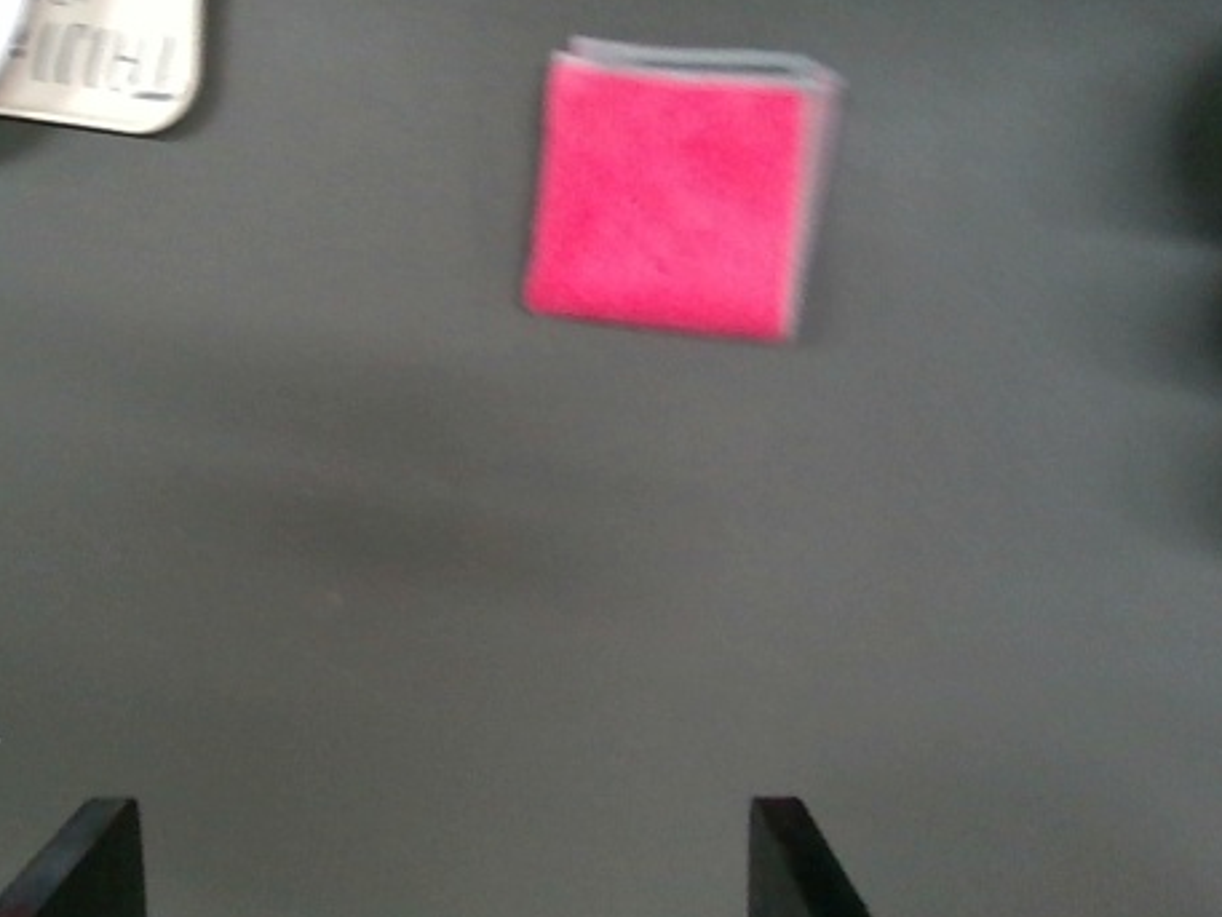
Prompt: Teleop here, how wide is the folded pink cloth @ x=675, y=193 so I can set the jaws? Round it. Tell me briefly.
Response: Probably around 13 cm.

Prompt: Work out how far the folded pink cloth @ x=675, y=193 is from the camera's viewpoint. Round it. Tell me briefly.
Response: 46 cm or so.

